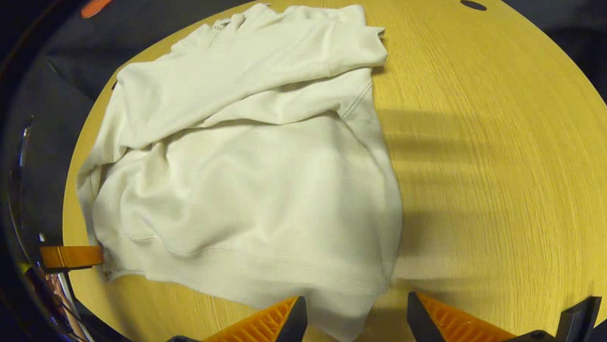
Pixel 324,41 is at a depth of 25 centimetres.
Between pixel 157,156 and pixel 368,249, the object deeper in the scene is pixel 157,156.
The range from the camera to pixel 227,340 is 8 centimetres.
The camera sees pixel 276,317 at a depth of 11 centimetres.
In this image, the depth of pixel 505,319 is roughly 10 centimetres.
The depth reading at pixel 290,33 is 27 centimetres.
